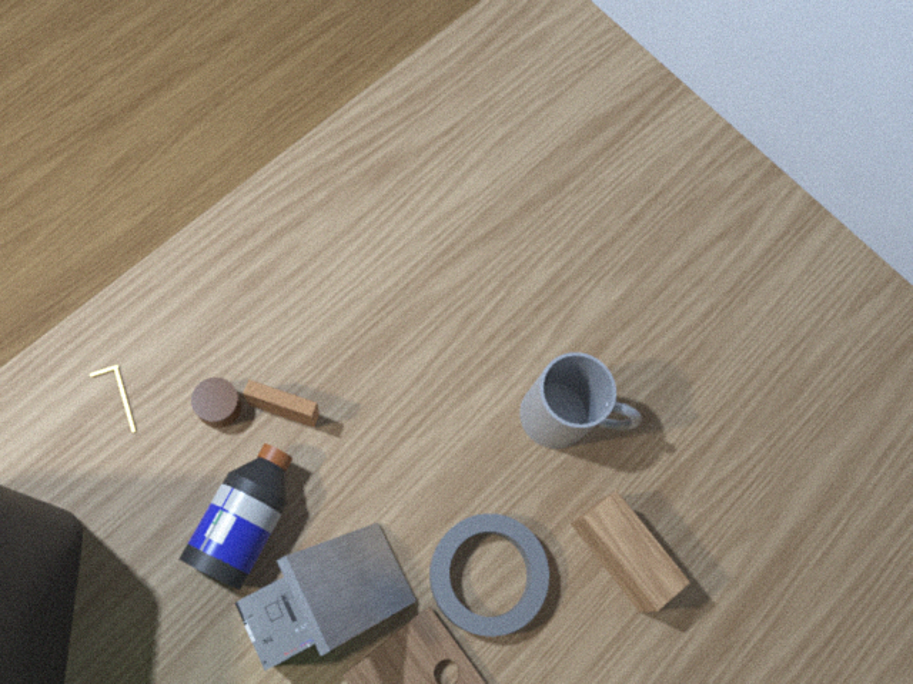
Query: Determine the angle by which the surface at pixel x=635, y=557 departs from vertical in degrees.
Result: 90°.
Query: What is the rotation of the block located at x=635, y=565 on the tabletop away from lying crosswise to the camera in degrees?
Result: 52°.
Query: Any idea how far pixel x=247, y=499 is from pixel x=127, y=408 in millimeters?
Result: 164 millimetres.
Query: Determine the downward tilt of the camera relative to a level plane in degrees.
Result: 71°.
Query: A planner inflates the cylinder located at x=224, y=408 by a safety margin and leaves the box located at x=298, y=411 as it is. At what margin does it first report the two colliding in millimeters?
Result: 7 millimetres.
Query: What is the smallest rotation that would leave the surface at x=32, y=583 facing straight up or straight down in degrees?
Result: 90°.
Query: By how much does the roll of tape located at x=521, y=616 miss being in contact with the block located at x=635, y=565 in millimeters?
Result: 41 millimetres.
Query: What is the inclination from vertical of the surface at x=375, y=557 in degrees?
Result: 36°.
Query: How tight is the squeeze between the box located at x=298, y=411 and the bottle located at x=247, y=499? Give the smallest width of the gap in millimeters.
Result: 35 millimetres.
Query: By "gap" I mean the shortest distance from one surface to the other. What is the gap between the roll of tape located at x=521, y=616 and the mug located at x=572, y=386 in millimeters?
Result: 82 millimetres.
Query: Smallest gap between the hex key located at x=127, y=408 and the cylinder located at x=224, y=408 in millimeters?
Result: 58 millimetres.
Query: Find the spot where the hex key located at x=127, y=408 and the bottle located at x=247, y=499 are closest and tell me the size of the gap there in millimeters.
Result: 105 millimetres.
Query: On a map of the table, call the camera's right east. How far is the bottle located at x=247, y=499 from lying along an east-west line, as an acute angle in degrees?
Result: 64°.
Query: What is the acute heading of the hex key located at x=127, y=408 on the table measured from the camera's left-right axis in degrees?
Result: 69°.
